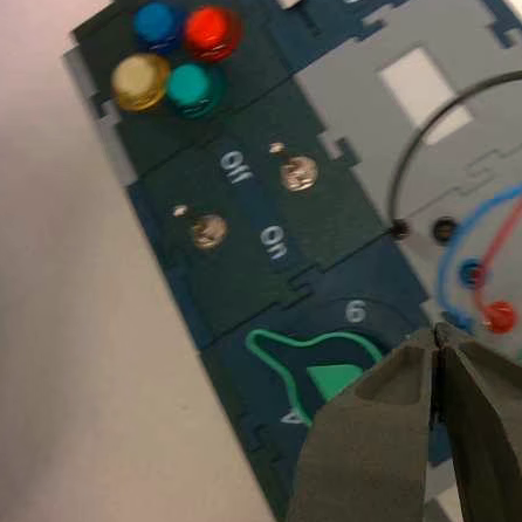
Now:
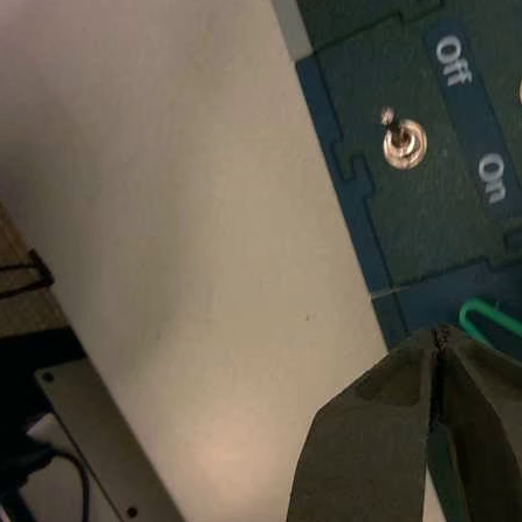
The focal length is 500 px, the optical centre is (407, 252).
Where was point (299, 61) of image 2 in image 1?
[129, 186]
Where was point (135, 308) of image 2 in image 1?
[25, 437]
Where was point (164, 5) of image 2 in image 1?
[44, 171]
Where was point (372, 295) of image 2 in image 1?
[200, 350]
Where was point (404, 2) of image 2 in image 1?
[197, 134]
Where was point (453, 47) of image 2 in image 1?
[235, 157]
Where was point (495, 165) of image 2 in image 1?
[275, 232]
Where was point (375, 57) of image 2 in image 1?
[181, 174]
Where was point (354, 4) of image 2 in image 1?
[163, 141]
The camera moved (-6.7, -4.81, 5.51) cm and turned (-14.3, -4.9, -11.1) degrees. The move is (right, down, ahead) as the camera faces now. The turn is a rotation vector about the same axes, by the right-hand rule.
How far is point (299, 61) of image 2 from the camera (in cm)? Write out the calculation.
In image 1: (129, 186)
Lens distortion: small
Without the rotation = (129, 186) rotated by (14.3, 4.9, 11.1) degrees = (194, 6)
Shift in x = 194 - 299 = -105 px
Pixels from centre = 194 - 407 = -213 px
Depth = (focal length * move right - pixels from centre * move ahead) / shift = (500 * (-6.7) - (-213) * 5.51) / (-105) = (-3350 - (-1173.63)) / (-105) = -2176.37 / (-105) = 20.7 cm
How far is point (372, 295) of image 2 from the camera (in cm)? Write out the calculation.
In image 1: (200, 350)
Lens distortion: small
Without the rotation = (200, 350) rotated by (14.3, 4.9, 11.1) degrees = (247, 188)
Shift in x = 247 - 372 = -125 px
Pixels from centre = 247 - 407 = -160 px
Depth = (focal length * move right - pixels from centre * move ahead) / shift = (500 * (-6.7) - (-160) * 5.51) / (-125) = (-3350 - (-881.6)) / (-125) = -2468.4 / (-125) = 19.7 cm
